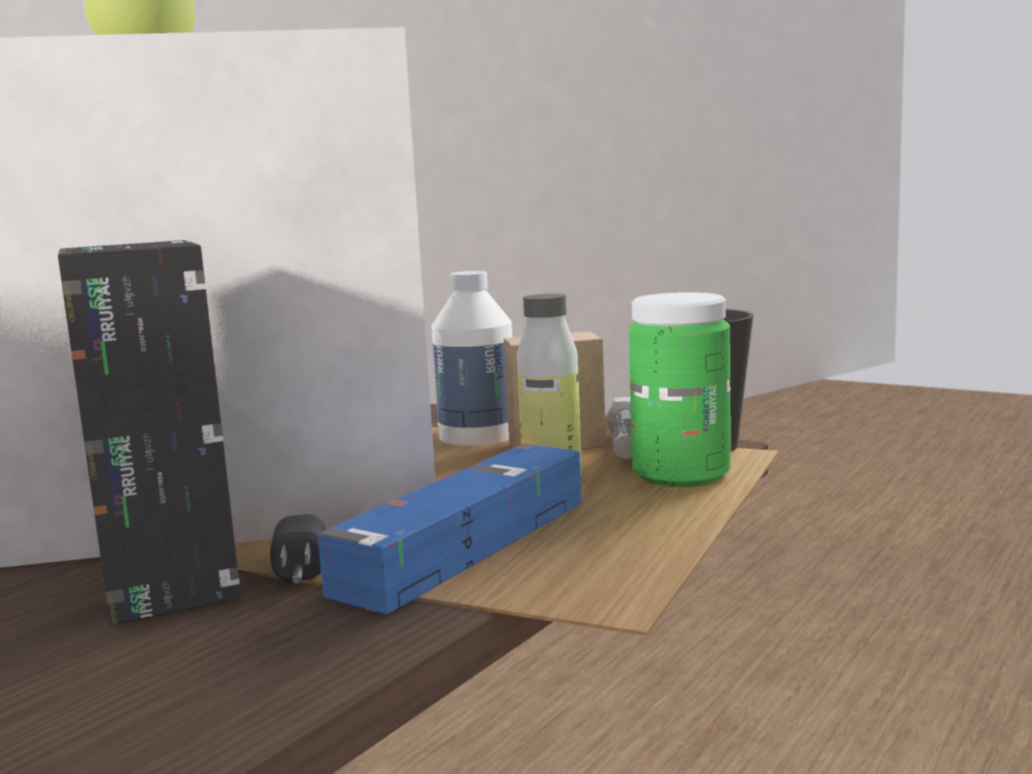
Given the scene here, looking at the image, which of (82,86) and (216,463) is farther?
(82,86)

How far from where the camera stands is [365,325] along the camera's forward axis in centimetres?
60.9

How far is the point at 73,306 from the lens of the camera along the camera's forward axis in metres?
0.478

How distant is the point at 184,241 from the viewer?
1.773 feet

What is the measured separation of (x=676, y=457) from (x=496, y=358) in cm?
19.8

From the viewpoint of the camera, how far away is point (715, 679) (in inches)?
86.50

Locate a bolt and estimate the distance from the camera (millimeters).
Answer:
(620, 426), 762 millimeters

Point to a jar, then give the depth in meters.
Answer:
(680, 389), 0.666 meters

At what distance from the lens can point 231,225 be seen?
0.585 meters

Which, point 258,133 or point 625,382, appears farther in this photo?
point 625,382

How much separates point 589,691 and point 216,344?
5.751 feet

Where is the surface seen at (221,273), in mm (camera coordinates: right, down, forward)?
(-173, -67, 589)

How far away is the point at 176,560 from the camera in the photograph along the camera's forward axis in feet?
1.699

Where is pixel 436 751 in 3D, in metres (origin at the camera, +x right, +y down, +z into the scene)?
(-0.157, 0.719, 1.976)

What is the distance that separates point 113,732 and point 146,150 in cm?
32.1

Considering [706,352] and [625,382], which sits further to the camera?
[625,382]

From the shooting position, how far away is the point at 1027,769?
182.2 cm

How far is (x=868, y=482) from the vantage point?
3.494m

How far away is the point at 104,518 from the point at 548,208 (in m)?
3.618
